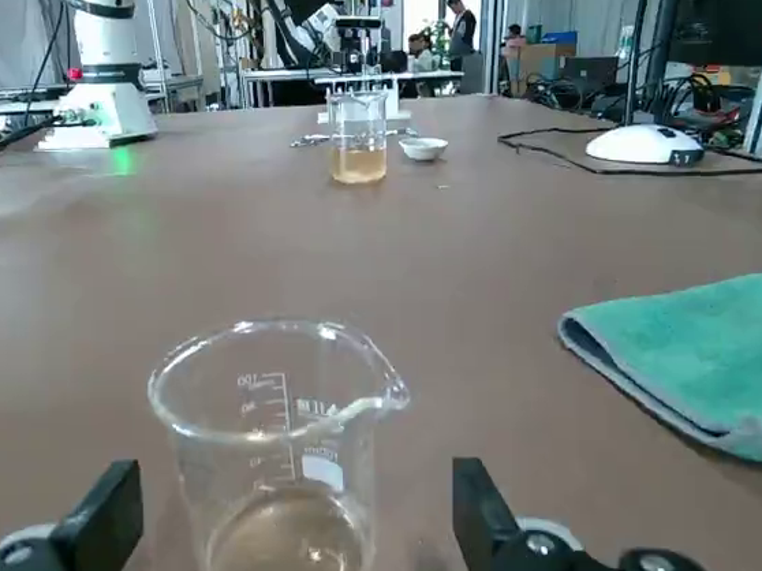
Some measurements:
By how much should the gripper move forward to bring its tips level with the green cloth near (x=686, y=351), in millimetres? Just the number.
88
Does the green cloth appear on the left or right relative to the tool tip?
right
